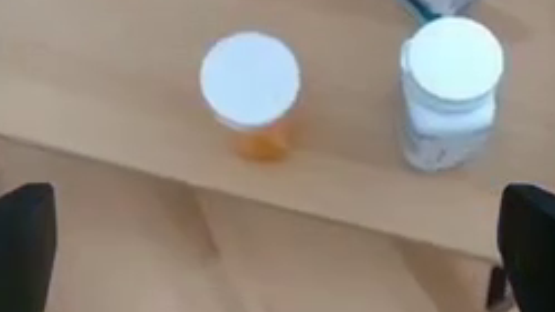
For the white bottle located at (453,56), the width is 0.037 m.
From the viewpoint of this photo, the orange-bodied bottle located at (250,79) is 0.327 m away.
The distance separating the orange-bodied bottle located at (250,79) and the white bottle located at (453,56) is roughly 0.088 m.
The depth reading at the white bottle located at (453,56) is 0.309 m.
